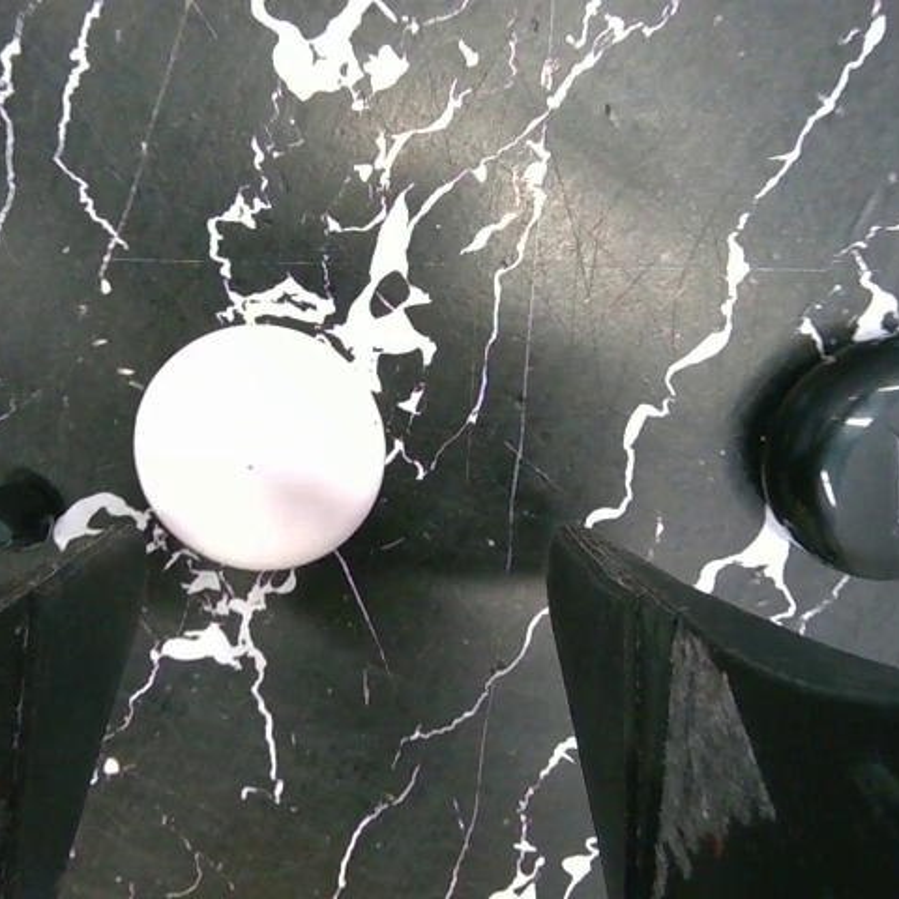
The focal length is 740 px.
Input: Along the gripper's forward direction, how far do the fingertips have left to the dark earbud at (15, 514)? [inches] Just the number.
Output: 0.4
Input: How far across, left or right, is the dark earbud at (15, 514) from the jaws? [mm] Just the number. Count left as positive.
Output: 71
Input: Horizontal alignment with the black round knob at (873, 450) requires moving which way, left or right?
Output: right
